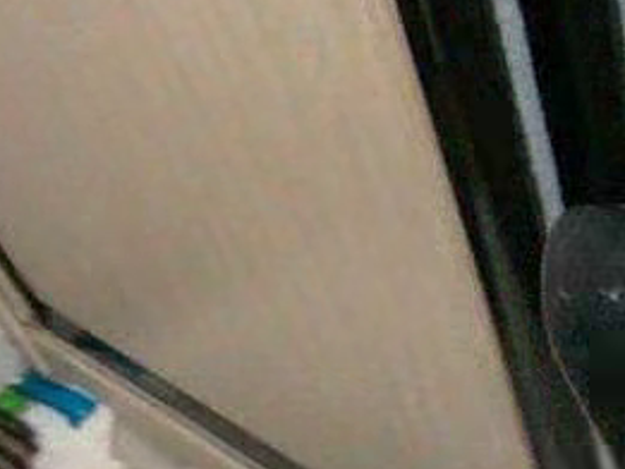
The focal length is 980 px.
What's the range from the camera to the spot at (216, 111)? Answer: approx. 52.5 cm
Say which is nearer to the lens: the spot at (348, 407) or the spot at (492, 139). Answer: the spot at (492, 139)
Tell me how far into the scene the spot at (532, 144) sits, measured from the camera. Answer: approx. 39.4 cm
